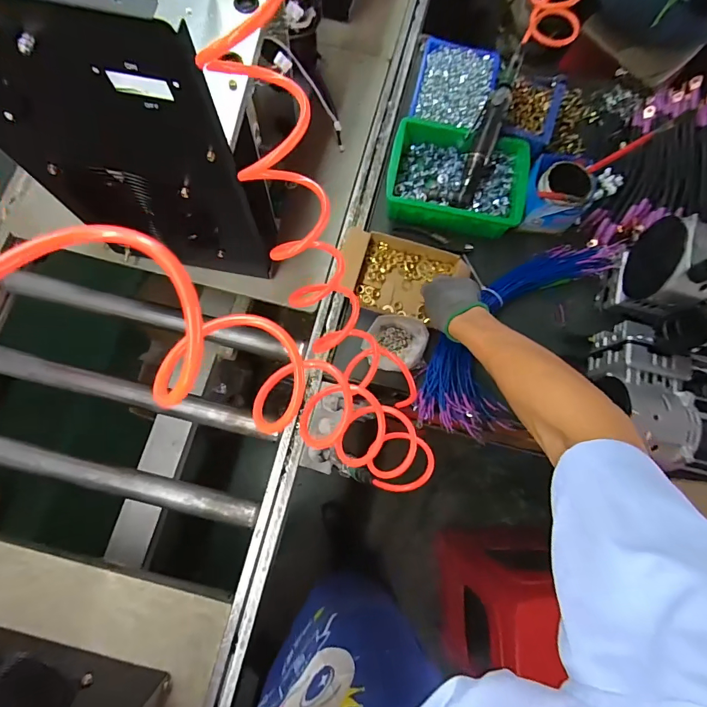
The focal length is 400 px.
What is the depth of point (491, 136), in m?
0.705
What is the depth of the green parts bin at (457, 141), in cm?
75.8
